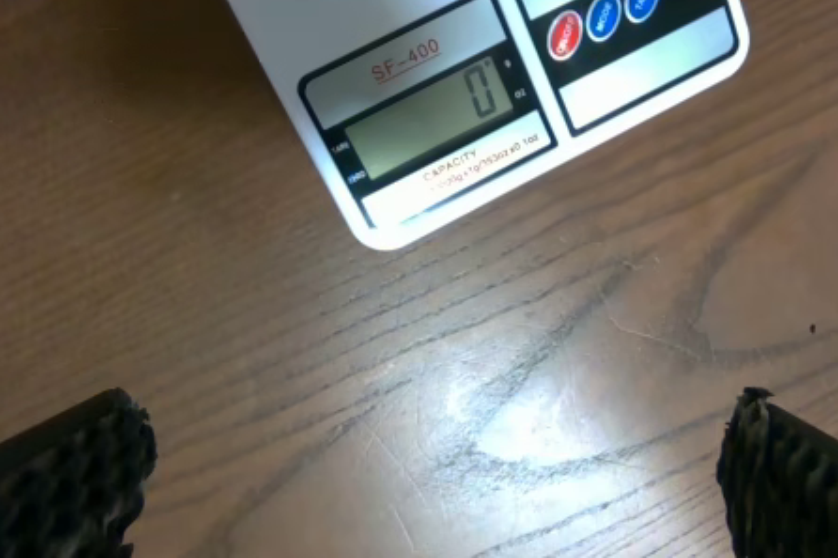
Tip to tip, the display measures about 52 mm.
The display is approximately 18 mm in width.
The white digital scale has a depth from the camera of 190 mm.
